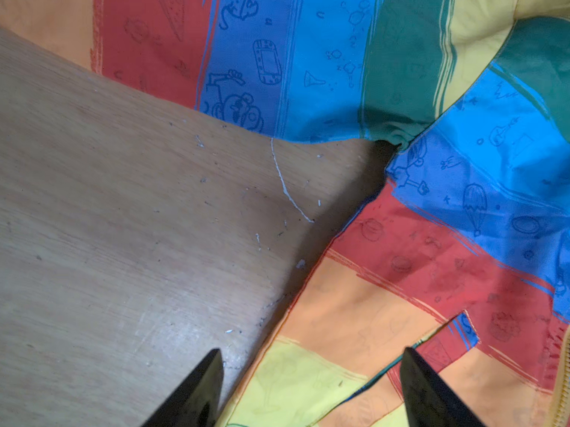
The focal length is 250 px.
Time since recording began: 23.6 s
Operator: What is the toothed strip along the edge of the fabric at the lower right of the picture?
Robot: A yellow zipper
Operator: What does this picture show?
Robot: A multicoloured striped garment with doodle prints lies on a wood-look surface, with two dark gripper fingers reaching in from the bottom edge.
Operator: How far is the point at <475, 205> from where the picture was taken?
Robot: It's about 17.8 centimetres away.
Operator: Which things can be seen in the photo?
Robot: A colourful striped garment with a zipper, a brown wood-look surface, a loose thread, small bits of debris and two dark gripper fingers.
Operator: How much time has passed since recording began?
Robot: 23.6 seconds have passed since recording began.
